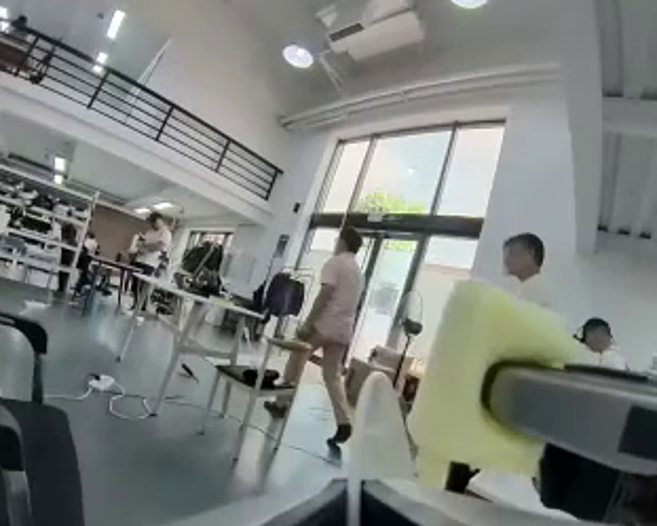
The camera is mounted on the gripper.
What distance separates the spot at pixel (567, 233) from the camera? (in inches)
about 122.8 inches
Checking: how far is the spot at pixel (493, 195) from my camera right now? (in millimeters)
about 3848 millimeters
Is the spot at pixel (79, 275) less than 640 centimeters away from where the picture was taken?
yes
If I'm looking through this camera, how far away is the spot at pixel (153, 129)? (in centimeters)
about 514.8 centimeters
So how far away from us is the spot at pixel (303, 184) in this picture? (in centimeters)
about 639.5 centimeters
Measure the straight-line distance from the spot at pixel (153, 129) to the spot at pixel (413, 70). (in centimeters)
about 439.9 centimeters
